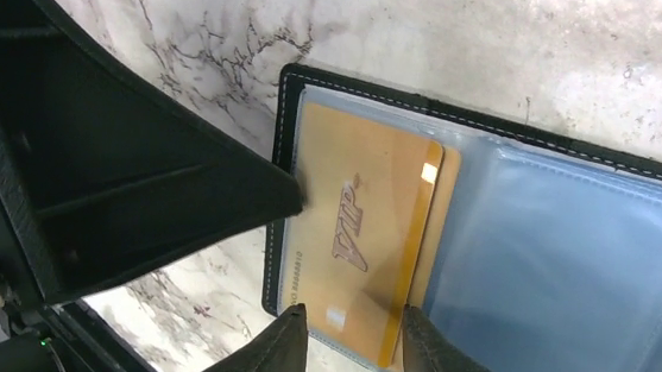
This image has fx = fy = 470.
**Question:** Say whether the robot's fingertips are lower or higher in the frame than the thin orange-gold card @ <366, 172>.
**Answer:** Lower.

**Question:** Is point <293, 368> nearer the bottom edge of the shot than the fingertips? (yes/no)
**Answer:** Yes.

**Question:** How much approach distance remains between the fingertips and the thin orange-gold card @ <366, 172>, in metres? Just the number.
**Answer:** 0.038

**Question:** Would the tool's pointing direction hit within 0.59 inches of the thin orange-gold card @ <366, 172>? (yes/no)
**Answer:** No.

